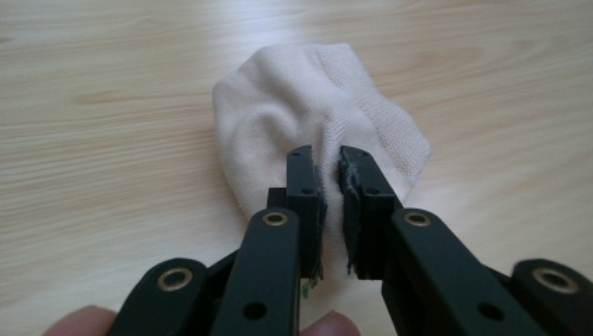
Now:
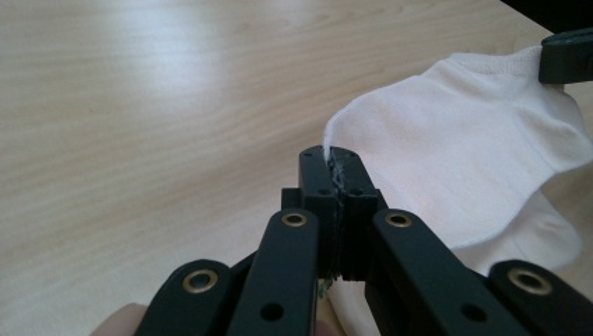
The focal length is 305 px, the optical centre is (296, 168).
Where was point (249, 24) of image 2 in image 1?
[433, 54]
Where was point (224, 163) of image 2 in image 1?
hidden
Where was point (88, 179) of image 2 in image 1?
hidden
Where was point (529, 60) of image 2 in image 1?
out of view
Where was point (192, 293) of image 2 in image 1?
on the gripper
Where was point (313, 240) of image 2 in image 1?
on the gripper
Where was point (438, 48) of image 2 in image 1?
out of view
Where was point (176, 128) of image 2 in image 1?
hidden
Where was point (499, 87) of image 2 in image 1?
out of view
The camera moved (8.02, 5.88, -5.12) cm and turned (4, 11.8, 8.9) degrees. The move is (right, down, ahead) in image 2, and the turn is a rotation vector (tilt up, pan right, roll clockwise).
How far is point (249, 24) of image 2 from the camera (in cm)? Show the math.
Same point in image 1: (433, 54)
Lens distortion: small
Corrected for the turn = (433, 54) rotated by (-4, -11.8, -8.9) degrees = (345, 70)
Parallax in x = 345 − 249 = 96 px
Pixels from centre = 345 − 296 = 49 px
Depth = (focal length × move right − pixels from centre × move ahead) / parallax = (305 × 8.02 − 49 × (-5.12)) / 96 = (2446.1 − (-250.88)) / 96 = 2696.98 / 96 = 28.1 cm
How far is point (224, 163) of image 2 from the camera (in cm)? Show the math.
Same point in image 1: hidden, so can't triangulate
Depth by eye ≈ 18.0 cm
